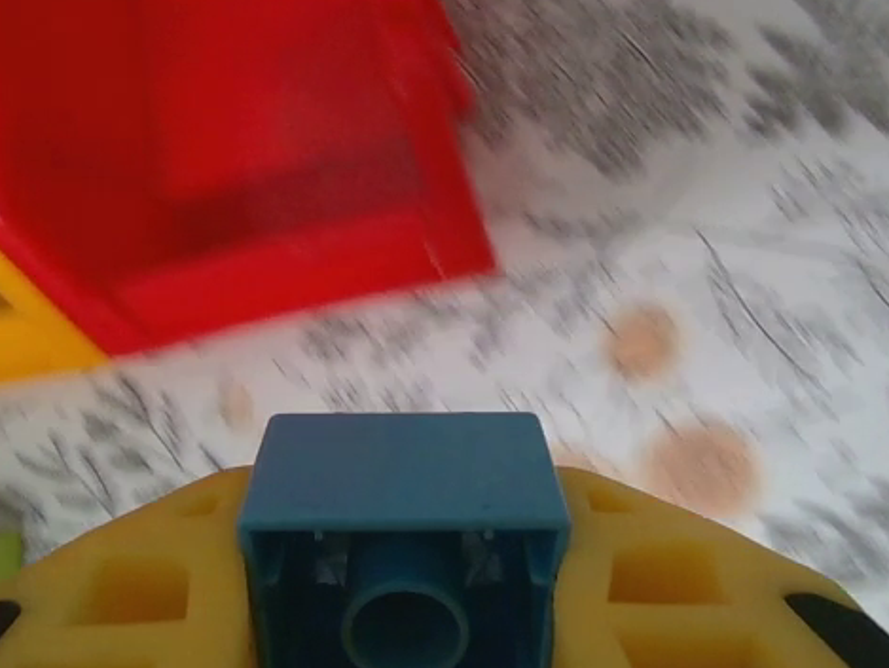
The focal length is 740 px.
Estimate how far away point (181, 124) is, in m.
0.256
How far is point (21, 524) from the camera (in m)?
0.262
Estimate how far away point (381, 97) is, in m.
0.236
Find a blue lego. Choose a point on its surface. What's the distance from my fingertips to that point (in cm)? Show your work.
Where the fingertips would meet: at (399, 511), depth ≈ 9.3 cm
Blue lego: at (404, 538), depth ≈ 6.8 cm
Forward = object depth − fingertip depth = 6.8 − 9.3 = -2.5 cm
Right of the fingertips ≈ 0.0 cm
Down from the fingertips ≈ -0.7 cm
Total distance = √(forward² + right² + down²) = √((-2.5)² + 0.0² + (-0.7)²) = 2.6 cm
